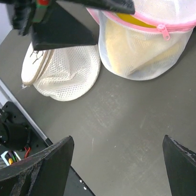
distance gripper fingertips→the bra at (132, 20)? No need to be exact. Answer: Distance is 18 centimeters.
